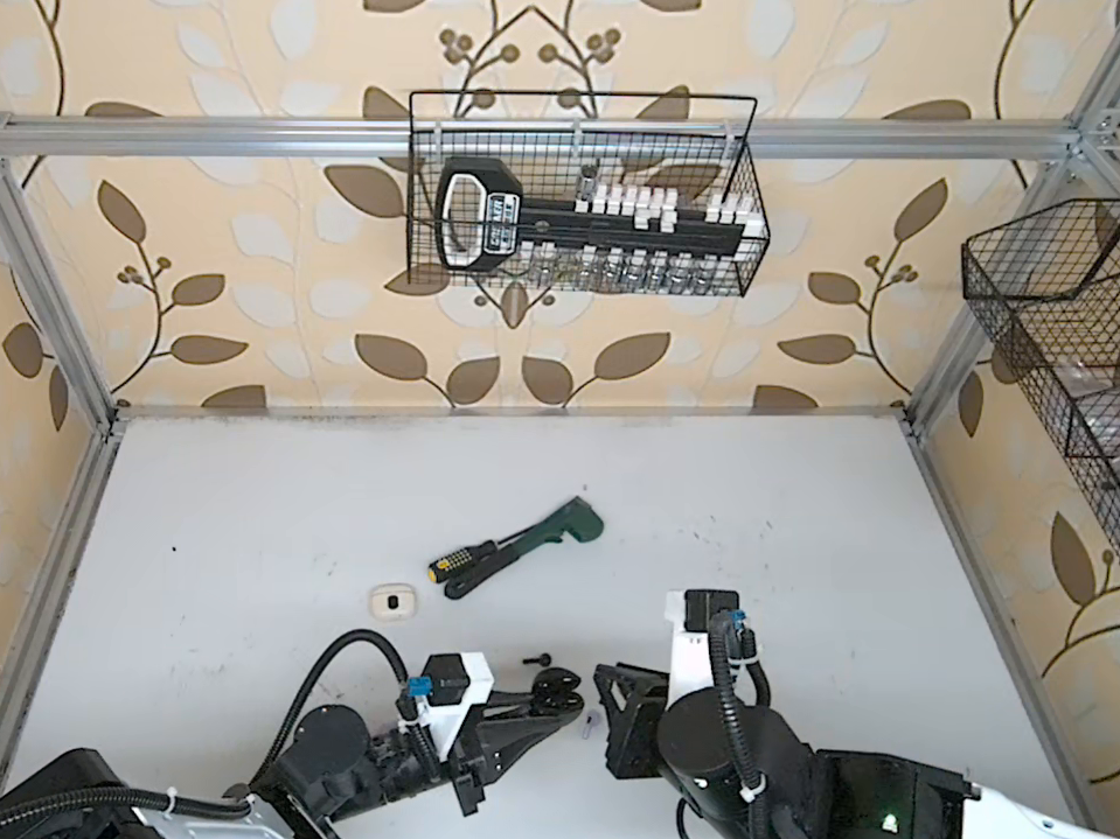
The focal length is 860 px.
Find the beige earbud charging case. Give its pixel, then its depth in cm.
(387, 602), 100.3 cm
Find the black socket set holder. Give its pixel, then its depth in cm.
(485, 218), 84.8 cm
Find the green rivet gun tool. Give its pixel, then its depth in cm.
(461, 570), 103.8 cm
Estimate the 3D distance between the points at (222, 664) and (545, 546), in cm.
41.2
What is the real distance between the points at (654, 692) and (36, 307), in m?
0.917
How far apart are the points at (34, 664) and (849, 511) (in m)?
1.021
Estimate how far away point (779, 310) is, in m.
1.126
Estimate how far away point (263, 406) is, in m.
1.257
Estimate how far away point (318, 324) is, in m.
1.140
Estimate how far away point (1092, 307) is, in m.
0.885
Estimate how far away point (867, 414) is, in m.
1.241
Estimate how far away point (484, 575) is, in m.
1.050
